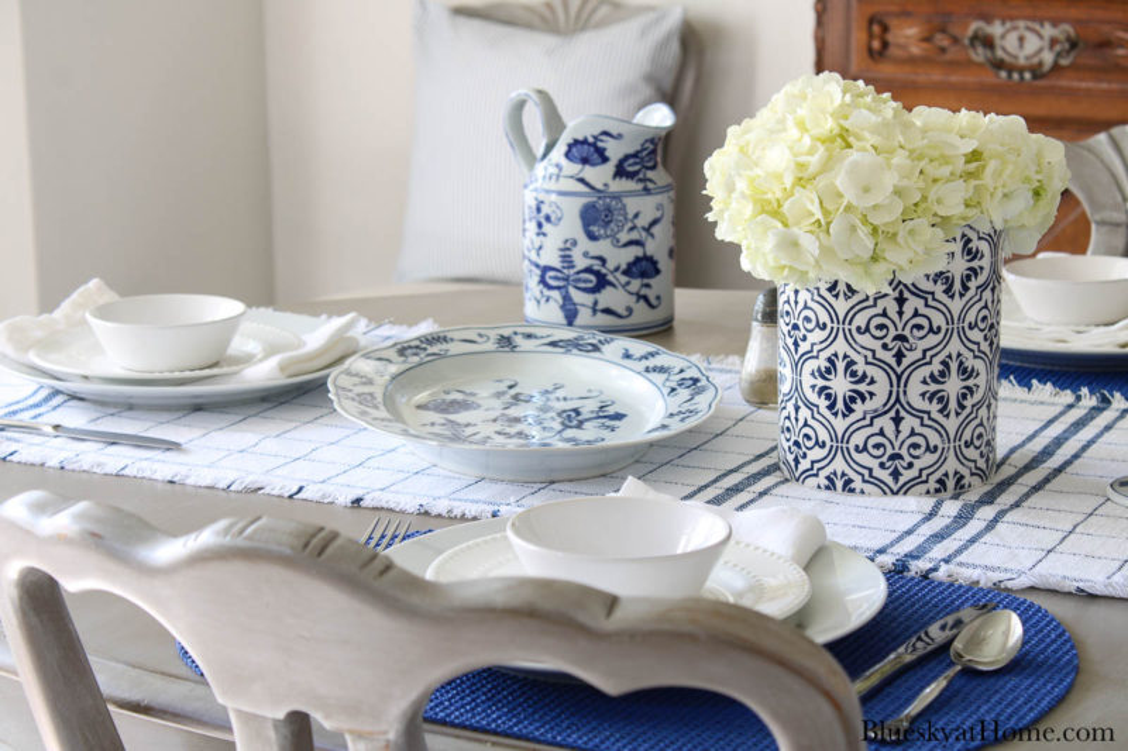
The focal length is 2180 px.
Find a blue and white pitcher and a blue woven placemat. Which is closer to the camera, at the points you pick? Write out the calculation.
Blue and white pitcher: pixel (595, 219), depth ≈ 173.9 cm
Blue woven placemat: pixel (742, 729), depth ≈ 107.3 cm
Comparison: 107.3 < 173.9
Closer: blue woven placemat
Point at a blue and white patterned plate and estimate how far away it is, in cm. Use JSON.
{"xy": [523, 398], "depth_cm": 158.7}
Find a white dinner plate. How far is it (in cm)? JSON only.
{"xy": [817, 619], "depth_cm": 115.6}
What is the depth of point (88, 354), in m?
1.652
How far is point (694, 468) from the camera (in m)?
1.450
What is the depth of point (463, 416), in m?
1.546
